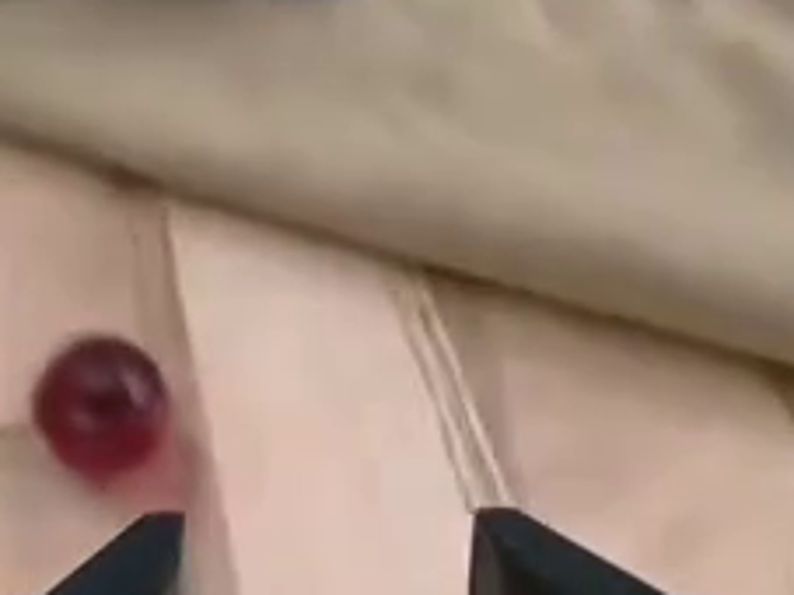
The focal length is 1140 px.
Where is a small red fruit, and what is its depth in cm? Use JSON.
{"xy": [103, 407], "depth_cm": 18.5}
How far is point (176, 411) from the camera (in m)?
0.20
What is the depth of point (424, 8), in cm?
25.0
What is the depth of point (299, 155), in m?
0.23
